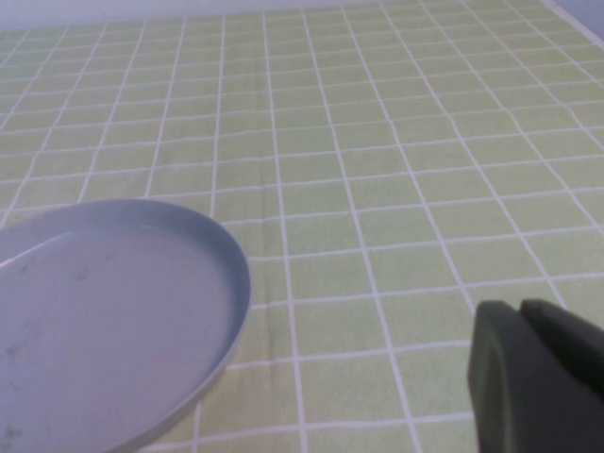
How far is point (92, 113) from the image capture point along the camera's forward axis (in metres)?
0.540

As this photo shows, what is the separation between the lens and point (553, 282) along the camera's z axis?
335mm

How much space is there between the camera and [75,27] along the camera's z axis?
0.730 meters

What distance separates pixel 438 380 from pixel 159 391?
140 millimetres

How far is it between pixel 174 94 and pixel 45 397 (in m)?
0.350

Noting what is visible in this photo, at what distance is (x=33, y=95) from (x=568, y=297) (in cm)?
52.1

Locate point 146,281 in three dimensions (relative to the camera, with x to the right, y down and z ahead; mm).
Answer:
(-94, 26, 353)

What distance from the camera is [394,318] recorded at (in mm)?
320

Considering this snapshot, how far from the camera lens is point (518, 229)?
374 mm

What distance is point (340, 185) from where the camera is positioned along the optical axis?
16.73 inches

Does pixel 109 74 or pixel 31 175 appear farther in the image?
pixel 109 74

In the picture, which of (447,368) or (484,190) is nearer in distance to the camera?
(447,368)

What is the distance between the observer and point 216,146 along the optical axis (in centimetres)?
48.0

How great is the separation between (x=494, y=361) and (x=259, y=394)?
8.24 inches

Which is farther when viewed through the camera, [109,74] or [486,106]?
[109,74]

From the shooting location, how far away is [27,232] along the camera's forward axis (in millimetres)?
380

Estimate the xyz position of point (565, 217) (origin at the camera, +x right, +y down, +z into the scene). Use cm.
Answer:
(17.5, -1.4, 38.1)
